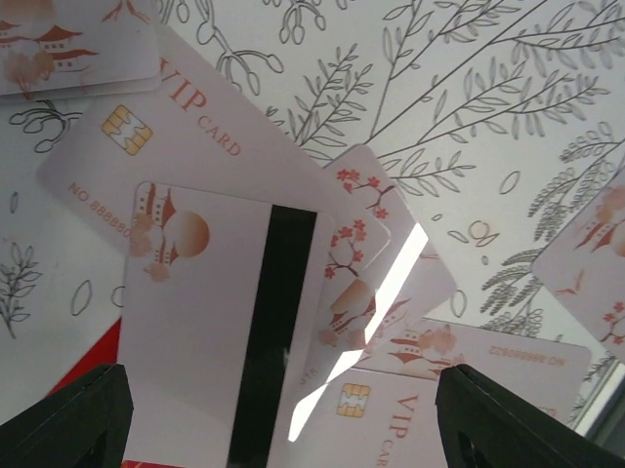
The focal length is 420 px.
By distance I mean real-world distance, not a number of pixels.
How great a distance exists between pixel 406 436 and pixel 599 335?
71 mm

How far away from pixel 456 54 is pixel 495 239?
0.055 meters

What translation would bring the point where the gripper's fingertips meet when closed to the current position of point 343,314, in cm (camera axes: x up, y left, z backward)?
(1.0, -1.5, -3.2)

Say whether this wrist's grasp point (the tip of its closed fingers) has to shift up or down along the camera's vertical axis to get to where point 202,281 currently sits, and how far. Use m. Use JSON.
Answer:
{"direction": "up", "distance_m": 0.021}

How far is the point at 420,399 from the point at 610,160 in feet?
0.306

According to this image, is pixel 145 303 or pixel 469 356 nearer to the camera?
pixel 145 303

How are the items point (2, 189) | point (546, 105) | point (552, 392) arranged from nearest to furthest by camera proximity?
point (2, 189) → point (546, 105) → point (552, 392)

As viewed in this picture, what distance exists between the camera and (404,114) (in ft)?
0.394

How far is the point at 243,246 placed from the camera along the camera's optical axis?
0.118 m

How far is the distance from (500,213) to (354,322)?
5.5cm

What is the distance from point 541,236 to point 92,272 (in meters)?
0.134

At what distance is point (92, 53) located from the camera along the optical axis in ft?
0.335

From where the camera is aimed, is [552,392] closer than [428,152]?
No

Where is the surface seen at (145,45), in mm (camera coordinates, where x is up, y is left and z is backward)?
(48, 43, -104)

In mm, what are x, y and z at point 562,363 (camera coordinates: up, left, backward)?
(-43, -82, -145)

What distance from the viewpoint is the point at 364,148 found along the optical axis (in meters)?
0.119

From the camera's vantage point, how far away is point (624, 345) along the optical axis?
147mm

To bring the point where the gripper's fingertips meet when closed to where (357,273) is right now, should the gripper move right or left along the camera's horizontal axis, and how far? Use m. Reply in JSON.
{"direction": "right", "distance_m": 0.019}

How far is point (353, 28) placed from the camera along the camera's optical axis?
11.3 cm

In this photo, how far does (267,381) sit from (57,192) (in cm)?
8.1

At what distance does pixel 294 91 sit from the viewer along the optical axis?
0.114 meters

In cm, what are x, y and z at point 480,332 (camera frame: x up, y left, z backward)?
(-3.1, -5.3, -13.8)

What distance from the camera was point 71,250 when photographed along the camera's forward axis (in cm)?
11.2

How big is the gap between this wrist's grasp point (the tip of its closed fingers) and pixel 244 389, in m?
0.037

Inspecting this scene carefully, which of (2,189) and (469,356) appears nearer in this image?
(2,189)

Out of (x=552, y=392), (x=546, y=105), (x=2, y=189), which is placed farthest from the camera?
(x=552, y=392)

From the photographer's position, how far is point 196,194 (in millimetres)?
114
